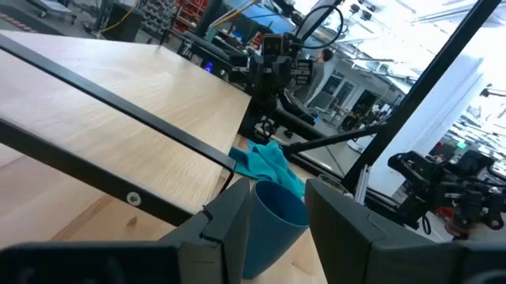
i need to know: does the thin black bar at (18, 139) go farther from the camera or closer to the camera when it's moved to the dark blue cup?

Farther.

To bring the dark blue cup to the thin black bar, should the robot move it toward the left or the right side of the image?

Left.

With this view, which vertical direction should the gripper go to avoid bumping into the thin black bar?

Down.

